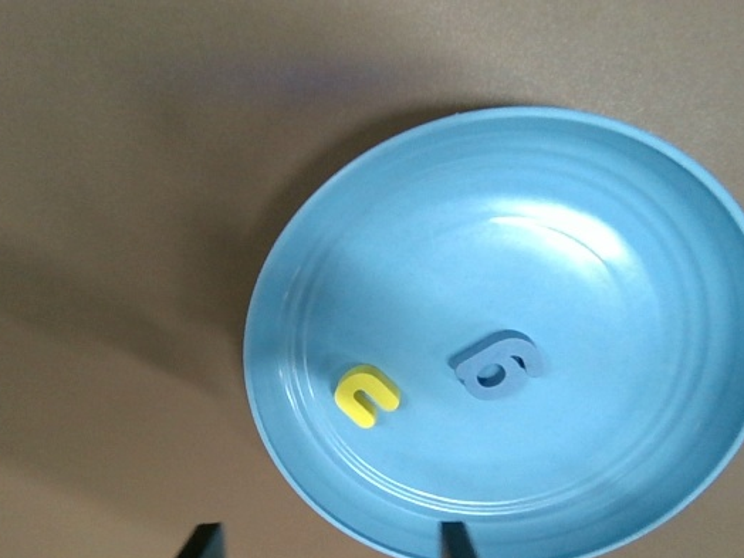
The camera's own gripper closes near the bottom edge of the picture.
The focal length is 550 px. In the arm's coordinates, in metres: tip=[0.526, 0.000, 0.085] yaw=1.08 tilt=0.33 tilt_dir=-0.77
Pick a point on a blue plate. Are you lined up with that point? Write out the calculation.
Blue plate: pixel (649, 469)
Spot straight below the gripper: (357, 406)
Offset right in the picture: about 0.125 m
Offset up in the picture: about -0.025 m
Picture right, in the arm's axes = (cos(yaw), sin(yaw)) = (cos(1.08), sin(1.08)) = (0.471, 0.882)
Picture up, in the arm's axes = (-sin(yaw), cos(yaw)) = (-0.882, 0.471)
Move = offset right * picture right + offset up * picture up = 0.125 * (0.471, 0.882) + (-0.025) * (-0.882, 0.471) = (0.081, 0.098) m
Goal = tip + move = (0.526, 0.000) + (0.081, 0.098) = (0.607, 0.098) m
Length of the move = sqrt(0.081^2 + 0.098^2) = 0.127 m
Lined up (within 0.02 m)? 0.127 >= 0.02, so no
